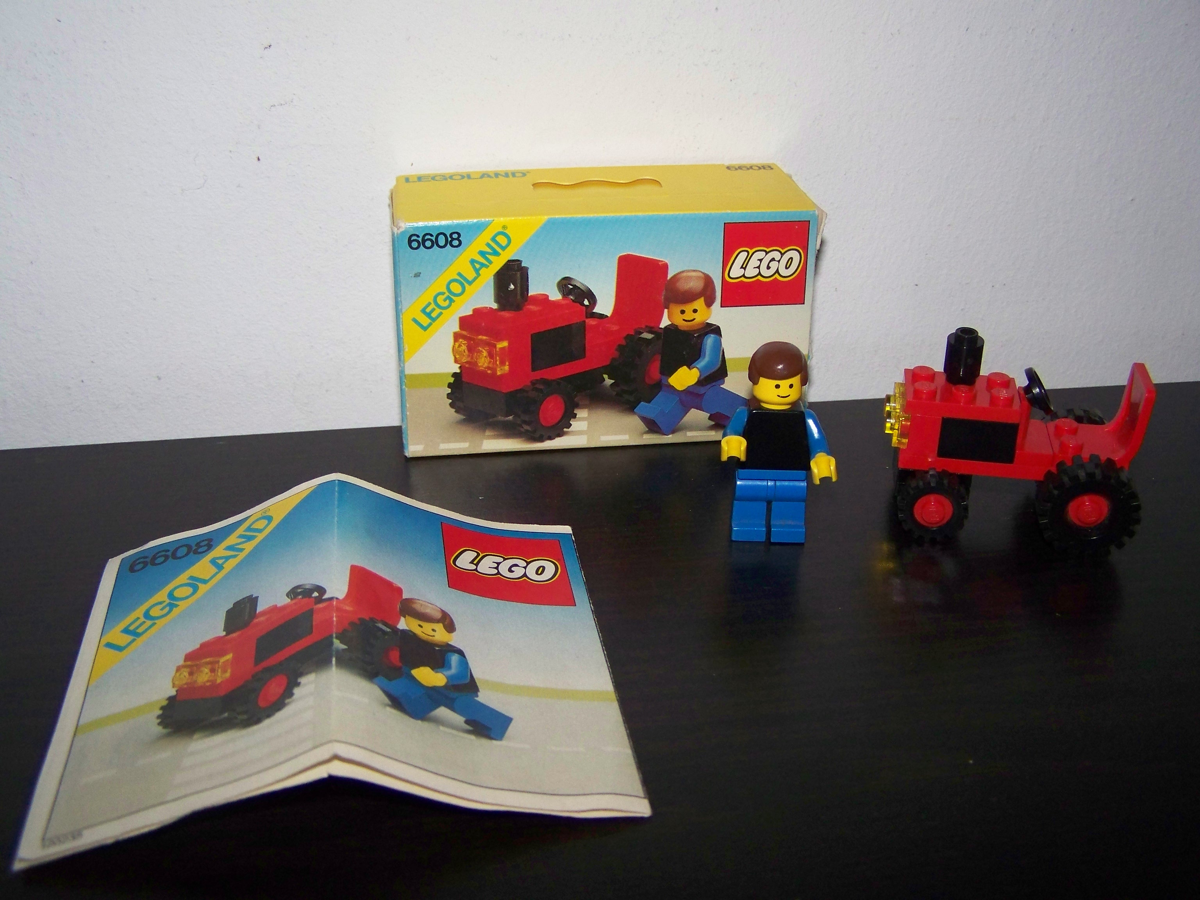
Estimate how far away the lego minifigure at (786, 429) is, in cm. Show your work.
Edges: (766, 342), (791, 543)
Physical size: about 4.3 cm
Apparent size = sqrt((791 - 766)^2 + (543 - 342)^2) = 203 px
Focal length: about 1320 px
Depth = focal length * physical size / apparent size = 1320 * 4.3 / 203 = 28.0 cm
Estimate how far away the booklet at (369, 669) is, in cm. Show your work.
Edges: (15, 851), (648, 799)
Physical size: about 11.4 cm
Apparent size = sqrt((648 - 15)^2 + (851 - 799)^2) = 635 px
Depth = focal length * physical size / apparent size = 1320 * 11.4 / 635 = 23.7 cm
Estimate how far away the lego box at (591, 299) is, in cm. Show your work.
Edges: (395, 316), (811, 296)
Physical size: about 10.5 cm
Apparent size = sqrt((811 - 395)^2 + (316 - 296)^2) = 416 px
Depth = focal length * physical size / apparent size = 1320 * 10.5 / 416 = 33.3 cm
